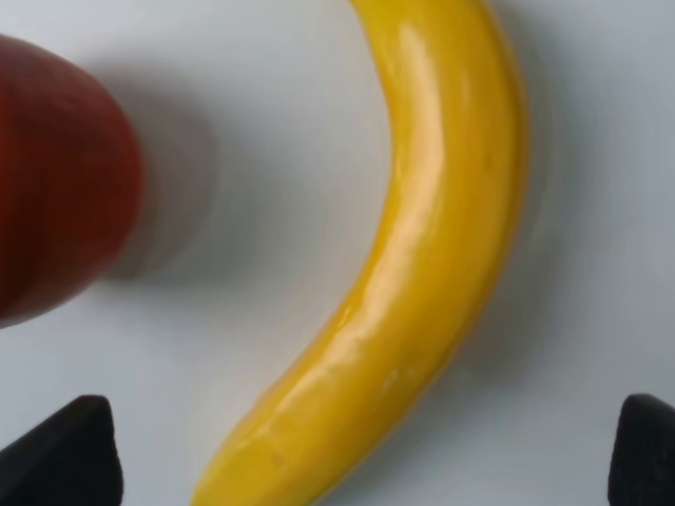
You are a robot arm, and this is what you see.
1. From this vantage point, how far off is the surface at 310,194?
Approximately 19.5 cm
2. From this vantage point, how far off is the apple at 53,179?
Approximately 14.9 cm
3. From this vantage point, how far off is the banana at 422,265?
Approximately 15.8 cm
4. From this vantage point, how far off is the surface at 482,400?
Approximately 20.1 cm
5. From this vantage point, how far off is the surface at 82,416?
Approximately 10.8 cm
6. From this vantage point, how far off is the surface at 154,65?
Approximately 19.4 cm
